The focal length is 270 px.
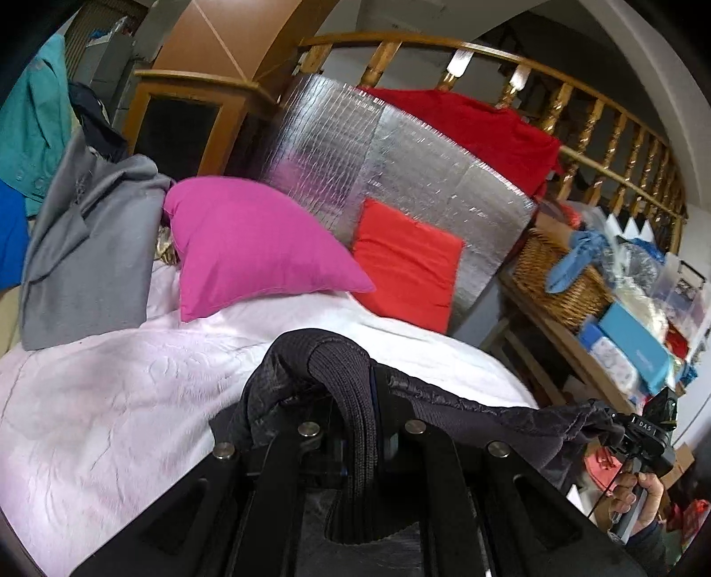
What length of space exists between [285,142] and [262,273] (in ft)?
2.04

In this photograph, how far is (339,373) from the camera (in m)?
0.10

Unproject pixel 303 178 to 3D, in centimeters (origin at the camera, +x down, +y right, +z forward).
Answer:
(-42.7, -17.8, 84.4)

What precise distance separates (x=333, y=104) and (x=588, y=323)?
3.573 ft

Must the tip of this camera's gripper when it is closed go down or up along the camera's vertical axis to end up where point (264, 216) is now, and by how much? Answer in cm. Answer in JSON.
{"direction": "up", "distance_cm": 18.4}

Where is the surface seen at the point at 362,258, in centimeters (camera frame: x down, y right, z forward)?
(-14.2, 2.0, 83.3)

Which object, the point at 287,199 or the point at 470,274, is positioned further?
the point at 470,274

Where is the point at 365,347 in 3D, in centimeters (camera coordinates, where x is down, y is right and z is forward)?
(9.4, 2.2, 60.0)

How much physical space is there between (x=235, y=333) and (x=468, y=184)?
891mm

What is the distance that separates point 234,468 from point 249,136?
895mm

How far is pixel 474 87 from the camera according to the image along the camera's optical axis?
4.214 feet

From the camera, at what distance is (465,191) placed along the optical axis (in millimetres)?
880

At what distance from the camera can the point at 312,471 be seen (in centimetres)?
7.1

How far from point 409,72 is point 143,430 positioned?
3154mm

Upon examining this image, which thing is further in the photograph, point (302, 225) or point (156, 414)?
point (302, 225)

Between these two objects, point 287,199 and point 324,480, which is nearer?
point 324,480

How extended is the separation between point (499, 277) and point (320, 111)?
0.96 metres

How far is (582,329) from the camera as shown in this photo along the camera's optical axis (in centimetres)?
66.2

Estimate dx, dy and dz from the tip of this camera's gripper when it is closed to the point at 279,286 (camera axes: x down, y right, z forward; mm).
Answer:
(-64, -123, 300)

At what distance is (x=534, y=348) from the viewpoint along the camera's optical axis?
3.406ft

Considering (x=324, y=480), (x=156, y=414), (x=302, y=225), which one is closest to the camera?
(x=324, y=480)

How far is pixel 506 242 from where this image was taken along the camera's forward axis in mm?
964

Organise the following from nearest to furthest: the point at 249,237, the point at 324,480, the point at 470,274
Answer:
1. the point at 324,480
2. the point at 249,237
3. the point at 470,274

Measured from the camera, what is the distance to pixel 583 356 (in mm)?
606

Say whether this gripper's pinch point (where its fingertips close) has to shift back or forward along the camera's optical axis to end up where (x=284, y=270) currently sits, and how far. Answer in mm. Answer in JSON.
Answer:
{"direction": "forward", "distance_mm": 294}

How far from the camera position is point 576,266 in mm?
631

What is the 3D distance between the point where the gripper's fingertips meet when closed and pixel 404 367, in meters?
0.49
